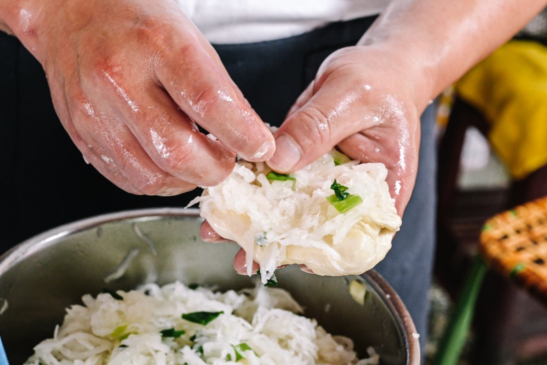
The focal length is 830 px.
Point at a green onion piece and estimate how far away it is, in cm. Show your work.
Pixel: (201, 317)
Endpoints: (182, 318), (223, 312)
Size in the image = √((223 − 182)² + (318 − 312)²) = 41 px
Physical size ≈ 2.4 cm
Depth = focal length × physical size / size in the image = 830 × 2.4 / 41 = 48.6 cm
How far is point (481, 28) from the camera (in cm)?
53.9
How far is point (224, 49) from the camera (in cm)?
53.9
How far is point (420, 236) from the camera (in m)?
0.601
